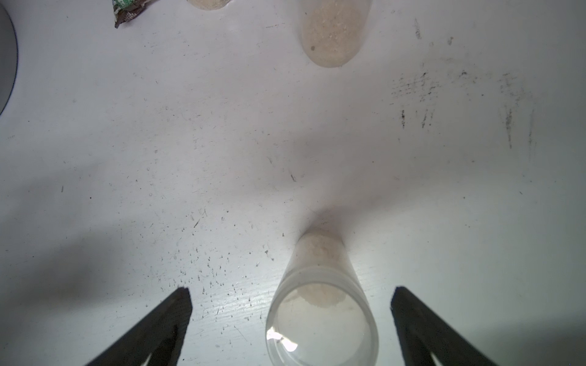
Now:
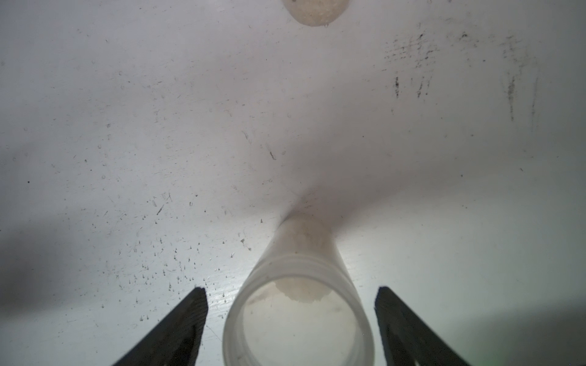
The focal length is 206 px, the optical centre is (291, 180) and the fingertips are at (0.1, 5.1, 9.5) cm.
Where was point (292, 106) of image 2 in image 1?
[310, 135]
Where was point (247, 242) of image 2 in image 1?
[270, 253]
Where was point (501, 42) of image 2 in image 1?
[498, 78]
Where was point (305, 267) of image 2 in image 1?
[324, 276]
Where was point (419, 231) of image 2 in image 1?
[425, 246]
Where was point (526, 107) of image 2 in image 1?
[524, 136]
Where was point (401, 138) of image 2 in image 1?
[407, 163]
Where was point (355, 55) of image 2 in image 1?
[366, 91]
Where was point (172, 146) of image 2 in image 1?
[208, 169]
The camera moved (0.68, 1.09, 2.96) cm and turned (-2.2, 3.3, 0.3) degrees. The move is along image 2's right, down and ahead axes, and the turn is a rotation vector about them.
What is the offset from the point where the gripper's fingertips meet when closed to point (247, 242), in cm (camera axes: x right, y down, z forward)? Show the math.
In image 1: (270, 253)
Lens distortion: small
Corrected for the turn = (270, 253) rotated by (2.2, -3.3, -0.3) degrees = (259, 245)
Shift in x = 259 − 247 = 12 px
Pixels from centre = 259 − 291 = -32 px
Depth = (focal length × move right − pixels from centre × move ahead) ÷ shift = (206 × 0.68 − (-32) × 2.96) ÷ 12 = (140.08 − (-94.72)) ÷ 12 = 234.8 ÷ 12 = 19.6 cm
Right of the camera ≈ -4.2 cm
Down from the camera ≈ 5.5 cm
From the fingertips = (right, down, depth) − fingertips = (-4.2, 5.5, 19.6) − (0.1, 5.1, 9.5) = (-4.3, 0.4, 10.1) cm
If I closed now, would that point be between the fingertips? no
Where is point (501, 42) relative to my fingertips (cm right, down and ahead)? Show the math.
In image 1: (498, 78)
Lens distortion: small
Corrected for the turn = (498, 78) rotated by (2.2, -3.3, -0.3) degrees = (479, 73)
Shift in y = 73 − 42 = 31 px
Pixels from centre = 73 − 180 = -107 px
Depth = (focal length × move down − pixels from centre × move ahead) ÷ shift = (206 × 1.09 − (-107) × 2.96) ÷ 31 = (224.54 − (-316.72)) ÷ 31 = 541.26 ÷ 31 = 17.5 cm
Right of the camera ≈ 18.0 cm
Down from the camera ≈ -11.0 cm
From the fingertips = (right, down, depth) − fingertips = (18.0, -11.0, 17.5) − (0.1, 5.1, 9.5) = (17.9, -16.1, 8.0) cm
If I closed now, would that point be between the fingertips? no
